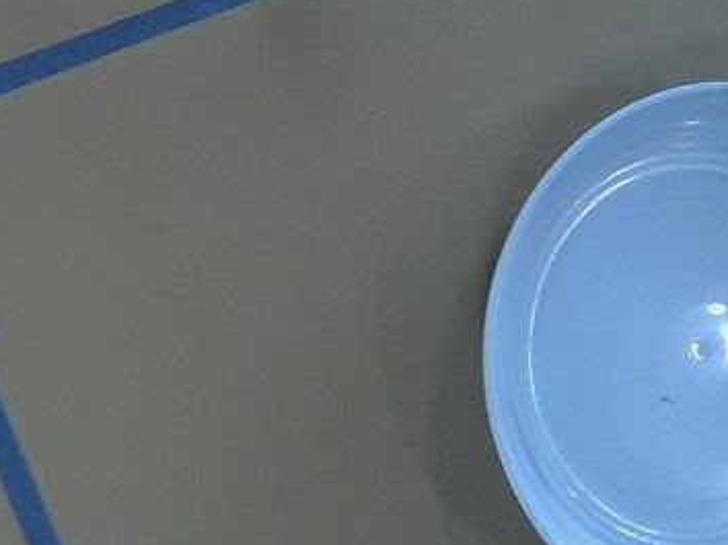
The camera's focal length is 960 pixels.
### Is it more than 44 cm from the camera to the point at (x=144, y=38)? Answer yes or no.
no

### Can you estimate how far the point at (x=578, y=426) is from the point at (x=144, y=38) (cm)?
21.4 cm

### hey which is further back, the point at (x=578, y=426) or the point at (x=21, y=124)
the point at (x=578, y=426)

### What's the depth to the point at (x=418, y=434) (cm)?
35.9 cm

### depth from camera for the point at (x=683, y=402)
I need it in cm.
38.2 cm

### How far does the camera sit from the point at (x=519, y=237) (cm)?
34.8 cm

